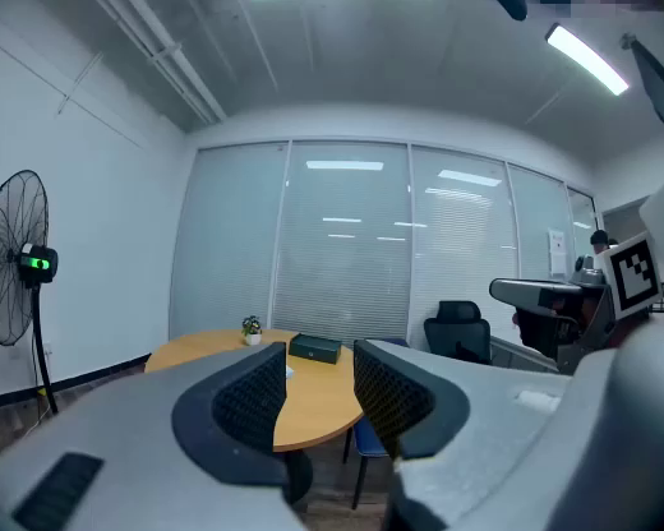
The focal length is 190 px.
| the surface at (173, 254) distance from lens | 1.61 meters |
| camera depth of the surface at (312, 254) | 1.53 meters |
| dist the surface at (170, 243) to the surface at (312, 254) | 1.49 meters |
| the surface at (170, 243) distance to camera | 1.59 meters |
